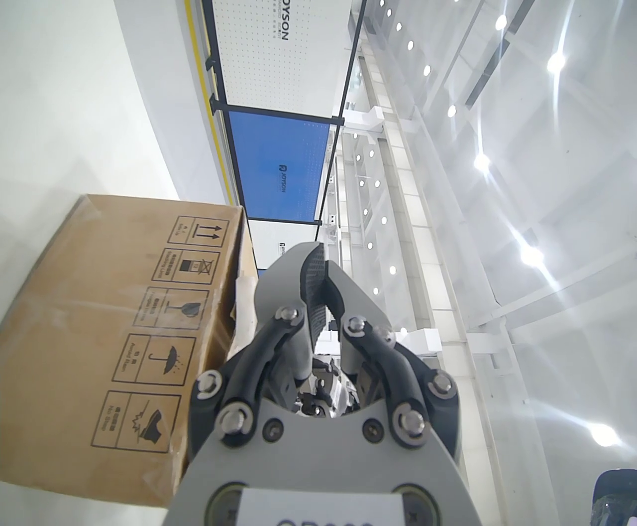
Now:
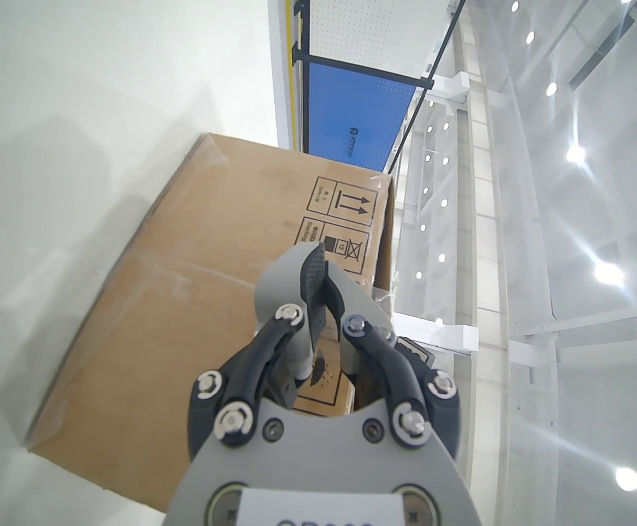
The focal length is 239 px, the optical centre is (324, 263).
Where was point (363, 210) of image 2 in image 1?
[216, 236]
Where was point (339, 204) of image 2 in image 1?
[196, 234]
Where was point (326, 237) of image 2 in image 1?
[183, 260]
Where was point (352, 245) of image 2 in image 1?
[205, 263]
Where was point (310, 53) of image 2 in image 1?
[228, 102]
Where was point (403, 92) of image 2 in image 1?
[320, 130]
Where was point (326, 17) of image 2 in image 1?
[240, 72]
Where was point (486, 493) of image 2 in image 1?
[485, 489]
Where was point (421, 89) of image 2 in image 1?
[334, 126]
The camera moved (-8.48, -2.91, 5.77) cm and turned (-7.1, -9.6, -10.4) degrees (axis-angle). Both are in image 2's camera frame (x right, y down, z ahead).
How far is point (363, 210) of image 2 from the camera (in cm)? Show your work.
Same point in image 1: (216, 236)
Lens distortion: small
Corrected for the turn = (216, 236) rotated by (7.1, 9.6, 10.4) degrees = (268, 193)
Shift in x = 268 - 363 = -95 px
Pixels from centre = 268 - 324 = -56 px
Depth = (focal length * move right - pixels from centre * move ahead) / shift = (239 * (-8.48) - (-56) * 5.77) / (-95) = (-2026.72 - (-323.12)) / (-95) = -1703.6 / (-95) = 17.9 cm
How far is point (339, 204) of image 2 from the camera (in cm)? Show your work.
Same point in image 1: (196, 234)
Lens distortion: small
Corrected for the turn = (196, 234) rotated by (7.1, 9.6, 10.4) degrees = (250, 188)
Shift in x = 250 - 339 = -89 px
Pixels from centre = 250 - 324 = -74 px
Depth = (focal length * move right - pixels from centre * move ahead) / shift = (239 * (-8.48) - (-74) * 5.77) / (-89) = (-2026.72 - (-426.98)) / (-89) = -1599.74 / (-89) = 18.0 cm
